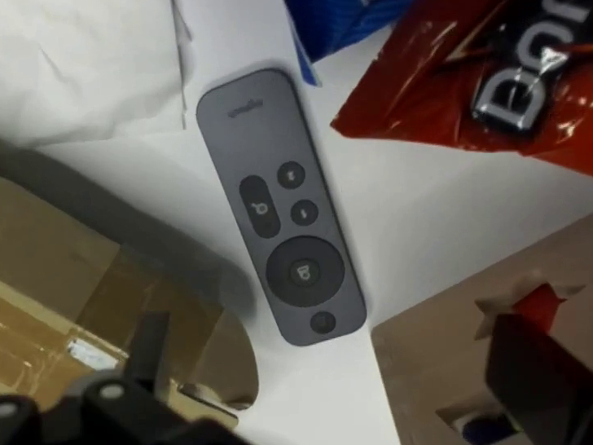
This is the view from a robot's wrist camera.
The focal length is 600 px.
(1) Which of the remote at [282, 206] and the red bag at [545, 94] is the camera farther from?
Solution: That's the remote.
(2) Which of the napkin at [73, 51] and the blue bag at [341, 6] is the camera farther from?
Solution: That's the napkin.
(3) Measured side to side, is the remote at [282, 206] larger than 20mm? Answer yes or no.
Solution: yes
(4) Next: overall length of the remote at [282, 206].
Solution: It measures roughly 139mm.
